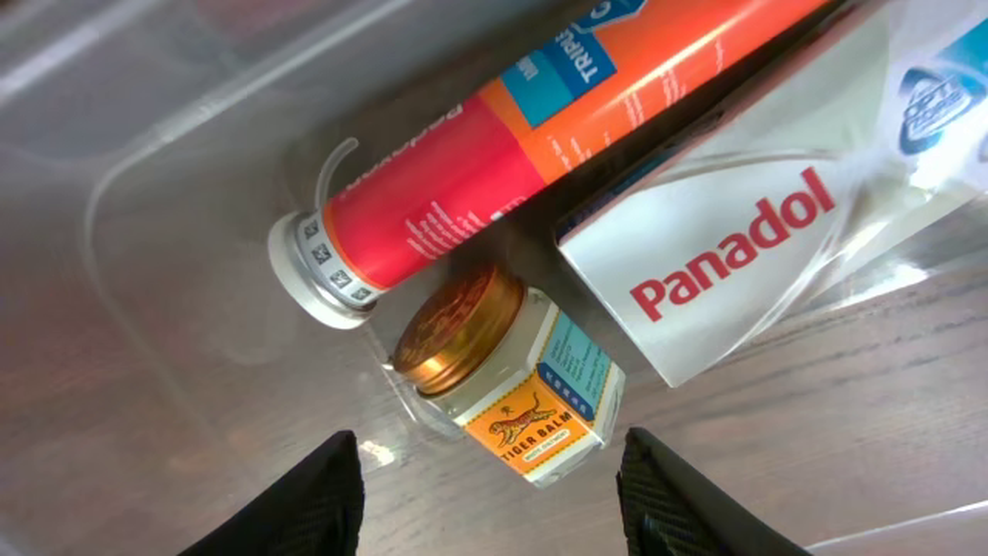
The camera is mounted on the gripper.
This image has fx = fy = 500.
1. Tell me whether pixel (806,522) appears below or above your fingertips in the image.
below
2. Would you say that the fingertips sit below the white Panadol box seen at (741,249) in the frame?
yep
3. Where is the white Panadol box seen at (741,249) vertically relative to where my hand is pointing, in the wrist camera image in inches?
1.1 inches up
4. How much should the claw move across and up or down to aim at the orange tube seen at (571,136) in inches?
0.7 inches to the right and 2.1 inches up
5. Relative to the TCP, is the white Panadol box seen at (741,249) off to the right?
yep
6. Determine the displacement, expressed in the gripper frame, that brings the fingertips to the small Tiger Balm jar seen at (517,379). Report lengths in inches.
0.2 inches to the right, 0.0 inches up and 0.9 inches forward
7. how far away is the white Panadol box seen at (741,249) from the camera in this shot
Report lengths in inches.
4.5 inches
